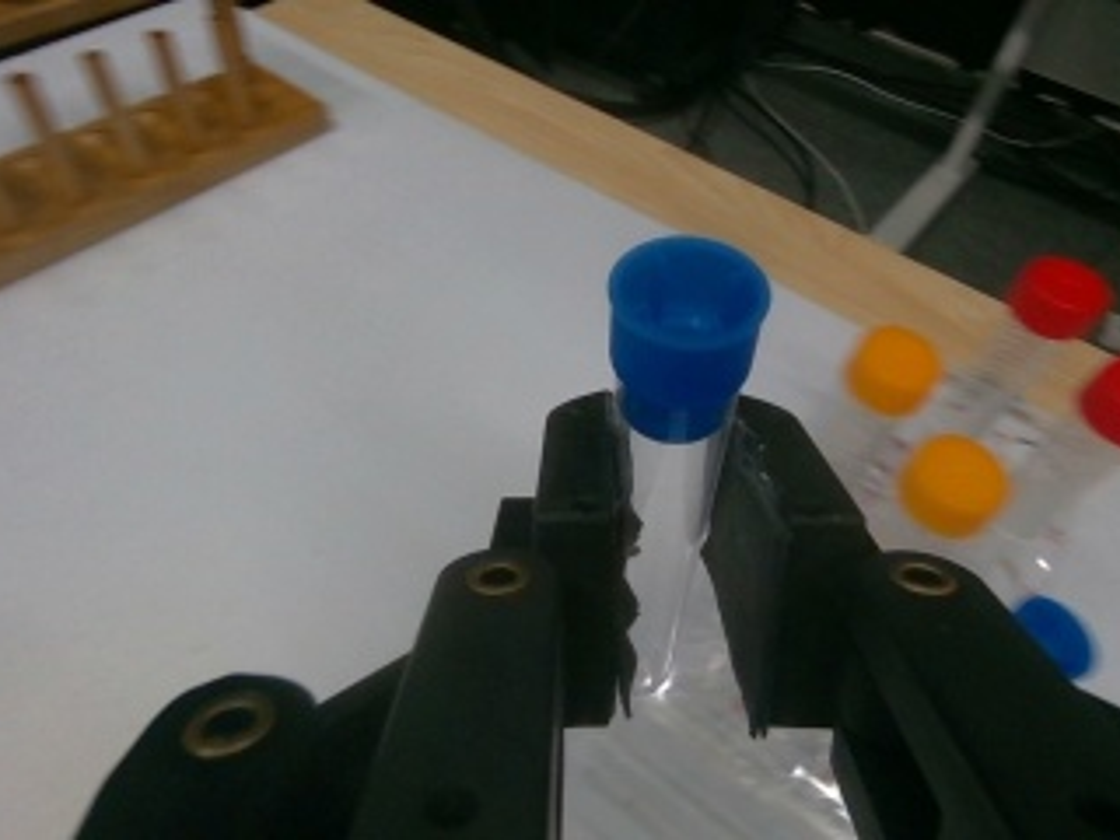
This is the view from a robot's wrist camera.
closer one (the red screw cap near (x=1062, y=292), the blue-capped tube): the blue-capped tube
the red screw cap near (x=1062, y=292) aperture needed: 2 cm
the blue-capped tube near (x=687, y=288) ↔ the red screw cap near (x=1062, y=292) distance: 16 cm
